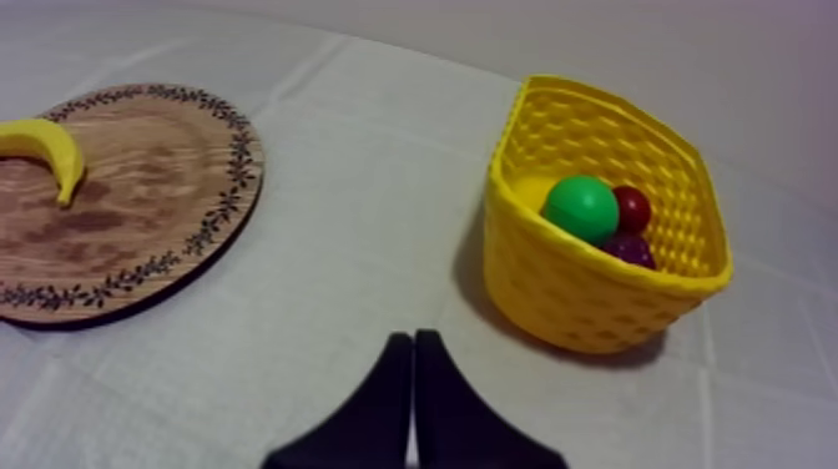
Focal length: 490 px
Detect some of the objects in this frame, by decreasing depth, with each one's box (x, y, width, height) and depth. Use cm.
red ball: [614, 186, 38, 48]; 40.0 cm
green ball: [544, 176, 75, 70]; 36.9 cm
round wooden board: [0, 84, 264, 240]; 36.7 cm
purple grape bunch: [602, 234, 54, 35]; 34.3 cm
yellow banana: [0, 118, 84, 89]; 32.4 cm
yellow plastic basket: [484, 76, 248, 277]; 27.8 cm

